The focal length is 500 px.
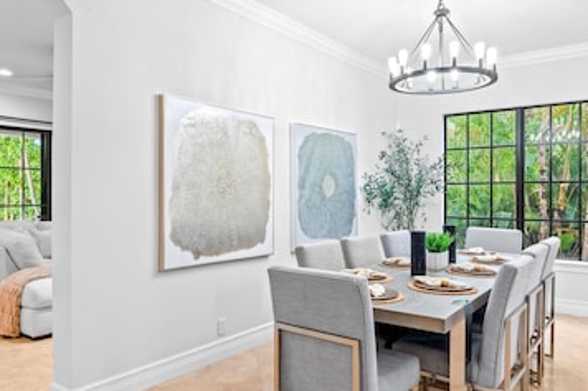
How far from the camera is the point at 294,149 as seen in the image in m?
4.35

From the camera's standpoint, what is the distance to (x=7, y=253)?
15.0ft

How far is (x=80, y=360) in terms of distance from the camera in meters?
2.72

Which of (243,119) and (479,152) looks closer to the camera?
(243,119)

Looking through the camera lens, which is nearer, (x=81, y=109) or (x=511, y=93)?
(x=81, y=109)

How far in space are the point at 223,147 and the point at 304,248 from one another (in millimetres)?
959

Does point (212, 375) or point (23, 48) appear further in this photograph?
point (23, 48)

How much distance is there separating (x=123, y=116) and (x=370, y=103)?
3.28 meters

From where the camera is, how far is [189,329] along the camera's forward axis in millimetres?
3386

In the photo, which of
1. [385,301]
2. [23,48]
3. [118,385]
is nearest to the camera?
[385,301]

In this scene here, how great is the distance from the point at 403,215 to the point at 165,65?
343 centimetres

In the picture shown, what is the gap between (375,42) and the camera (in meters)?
4.87

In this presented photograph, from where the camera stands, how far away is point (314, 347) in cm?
212

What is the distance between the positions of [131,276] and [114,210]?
0.42 metres

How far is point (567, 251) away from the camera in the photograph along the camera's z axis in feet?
16.9

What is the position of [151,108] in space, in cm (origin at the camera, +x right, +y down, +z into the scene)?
(-91, -55, 311)

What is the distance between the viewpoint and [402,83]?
3.48 m

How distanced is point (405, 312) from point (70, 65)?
2166mm

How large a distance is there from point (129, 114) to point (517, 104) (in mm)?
4133

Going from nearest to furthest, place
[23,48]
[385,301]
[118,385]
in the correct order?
[385,301]
[118,385]
[23,48]

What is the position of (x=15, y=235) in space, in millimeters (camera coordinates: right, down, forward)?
(-2650, 376, 4656)

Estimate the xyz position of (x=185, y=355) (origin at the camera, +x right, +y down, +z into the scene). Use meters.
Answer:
(-0.73, 1.08, 3.34)

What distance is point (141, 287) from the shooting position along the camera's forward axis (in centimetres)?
306
